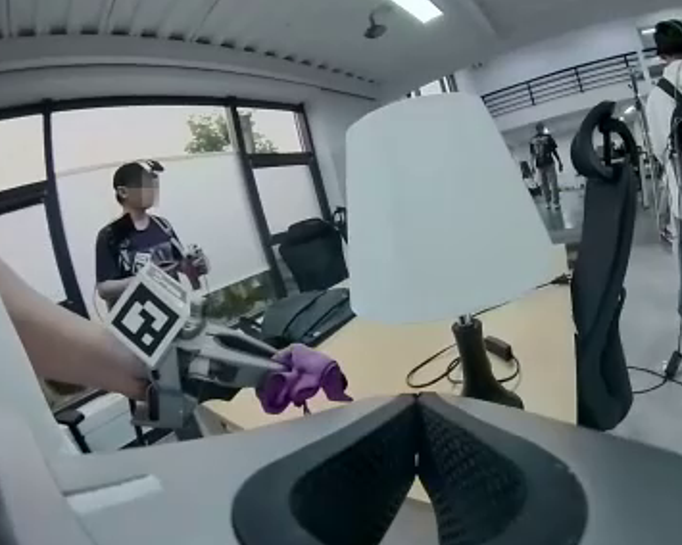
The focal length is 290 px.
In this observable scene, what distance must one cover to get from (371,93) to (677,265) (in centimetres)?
418.5

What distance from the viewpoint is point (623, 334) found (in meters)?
1.187

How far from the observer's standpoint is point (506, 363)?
15.48 inches

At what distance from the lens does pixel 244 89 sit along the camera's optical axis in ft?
8.756

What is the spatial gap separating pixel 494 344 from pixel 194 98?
3242 mm

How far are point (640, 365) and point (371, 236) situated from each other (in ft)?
5.506

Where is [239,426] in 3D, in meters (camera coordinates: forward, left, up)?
(0.495, 0.189, -0.271)

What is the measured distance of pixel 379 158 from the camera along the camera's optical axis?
0.698 feet

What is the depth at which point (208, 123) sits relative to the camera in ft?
8.741

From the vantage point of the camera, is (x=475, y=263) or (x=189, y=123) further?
(x=189, y=123)

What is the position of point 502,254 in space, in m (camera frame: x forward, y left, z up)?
(0.180, -0.111, 0.012)

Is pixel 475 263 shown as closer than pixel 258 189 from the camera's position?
Yes

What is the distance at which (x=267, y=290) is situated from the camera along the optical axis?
309.0 centimetres

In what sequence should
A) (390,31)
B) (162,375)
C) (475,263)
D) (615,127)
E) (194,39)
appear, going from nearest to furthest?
(475,263)
(162,375)
(615,127)
(194,39)
(390,31)

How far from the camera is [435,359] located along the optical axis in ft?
1.607

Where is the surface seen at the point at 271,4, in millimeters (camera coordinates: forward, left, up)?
(1849, 686, 2105)

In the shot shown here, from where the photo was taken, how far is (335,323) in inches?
31.93

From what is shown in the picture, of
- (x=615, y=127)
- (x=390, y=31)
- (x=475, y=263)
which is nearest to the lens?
(x=475, y=263)

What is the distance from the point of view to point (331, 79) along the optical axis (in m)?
3.187

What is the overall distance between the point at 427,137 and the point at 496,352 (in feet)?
1.219

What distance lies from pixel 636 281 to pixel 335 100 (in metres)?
3.836

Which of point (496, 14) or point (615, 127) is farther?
point (496, 14)

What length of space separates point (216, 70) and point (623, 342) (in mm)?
3813
